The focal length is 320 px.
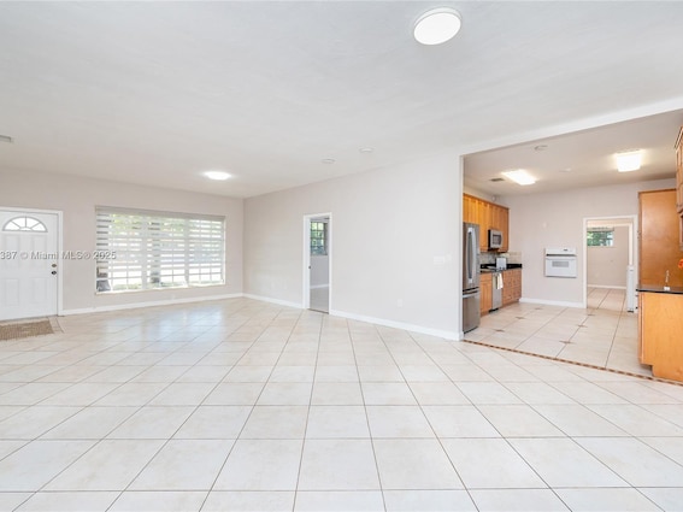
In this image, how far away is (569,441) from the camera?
207cm

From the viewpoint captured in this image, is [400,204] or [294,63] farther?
[400,204]

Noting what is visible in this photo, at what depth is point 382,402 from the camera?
263cm

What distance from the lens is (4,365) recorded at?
3.45 m

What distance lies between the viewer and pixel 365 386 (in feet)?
9.67

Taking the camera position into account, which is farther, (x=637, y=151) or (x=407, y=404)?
(x=637, y=151)

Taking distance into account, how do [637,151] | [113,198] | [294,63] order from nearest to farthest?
[294,63] < [637,151] < [113,198]

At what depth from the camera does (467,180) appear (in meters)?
6.39

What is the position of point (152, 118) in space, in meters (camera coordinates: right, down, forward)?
(-2.00, -1.46, 3.41)

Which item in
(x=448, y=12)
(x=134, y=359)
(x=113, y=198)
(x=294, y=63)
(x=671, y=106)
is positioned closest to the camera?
(x=448, y=12)

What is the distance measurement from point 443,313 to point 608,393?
6.61 ft

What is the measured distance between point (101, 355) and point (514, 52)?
5.05 m

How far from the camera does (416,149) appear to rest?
4.41 meters

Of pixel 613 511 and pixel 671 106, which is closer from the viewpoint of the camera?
pixel 613 511

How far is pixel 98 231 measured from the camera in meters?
6.43

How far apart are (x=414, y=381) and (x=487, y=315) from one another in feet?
12.6

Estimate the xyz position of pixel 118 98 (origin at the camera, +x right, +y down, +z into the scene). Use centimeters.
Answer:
(-205, -146, 297)

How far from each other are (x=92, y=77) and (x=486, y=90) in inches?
130

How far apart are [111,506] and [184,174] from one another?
17.5 ft

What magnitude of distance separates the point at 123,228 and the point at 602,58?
7.88 metres

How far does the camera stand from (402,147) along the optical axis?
431 centimetres

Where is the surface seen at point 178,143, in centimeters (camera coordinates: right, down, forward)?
(-213, -147, 422)

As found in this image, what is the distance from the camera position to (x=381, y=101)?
2.98 metres
